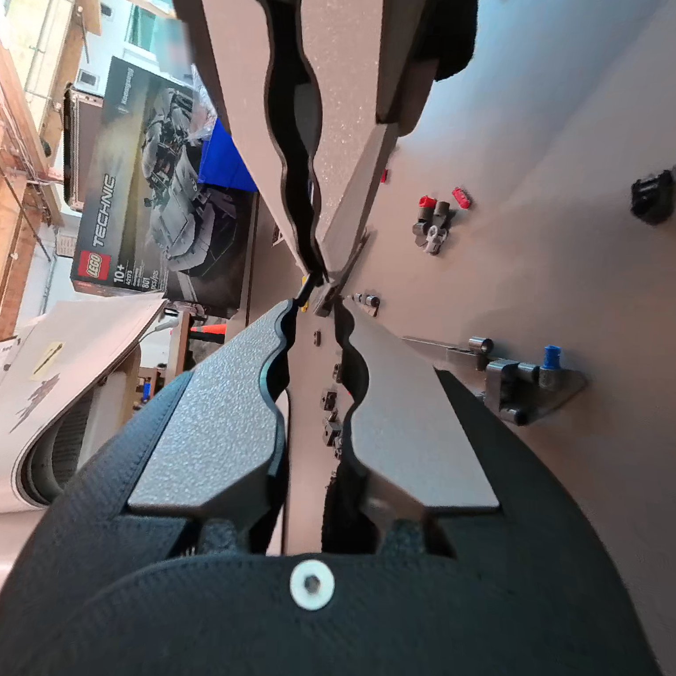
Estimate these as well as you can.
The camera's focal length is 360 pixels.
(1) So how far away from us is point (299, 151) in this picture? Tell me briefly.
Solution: Maybe 132 mm.
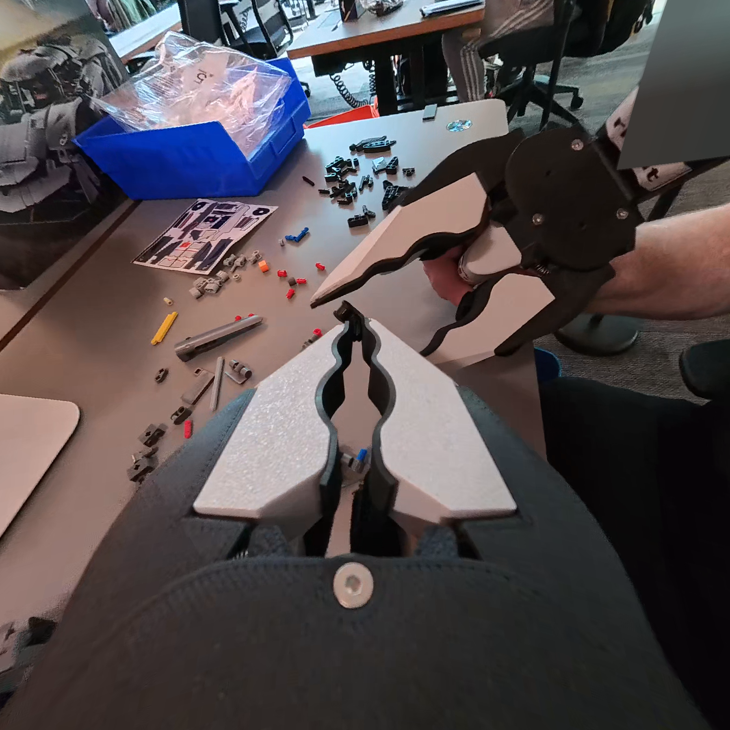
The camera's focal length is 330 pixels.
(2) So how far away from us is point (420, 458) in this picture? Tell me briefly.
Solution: Maybe 74 mm.
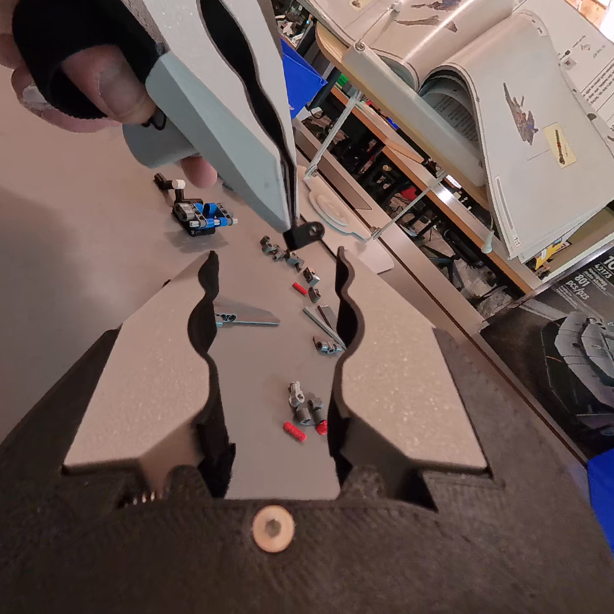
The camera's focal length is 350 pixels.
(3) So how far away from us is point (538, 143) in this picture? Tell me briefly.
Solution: Maybe 408 mm.
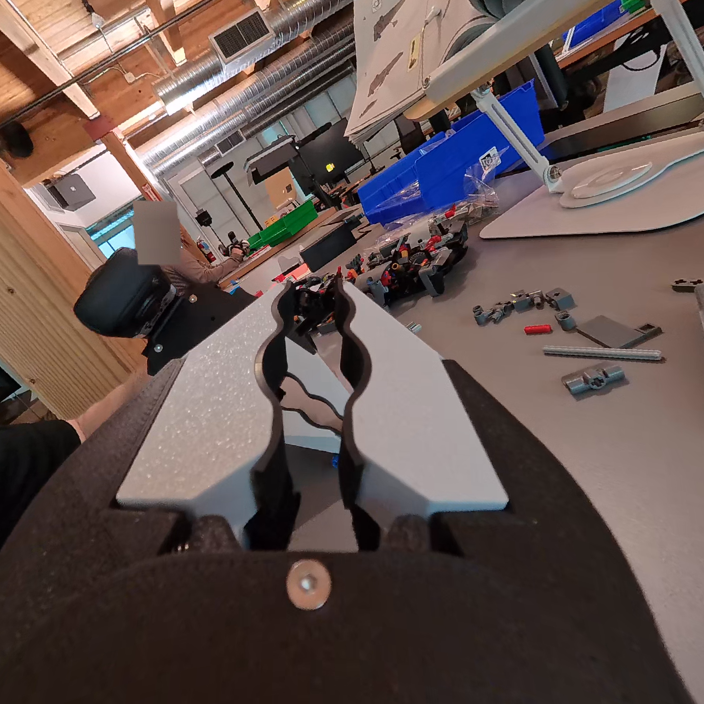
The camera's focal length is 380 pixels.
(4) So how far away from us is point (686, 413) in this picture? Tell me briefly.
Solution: Maybe 173 mm.
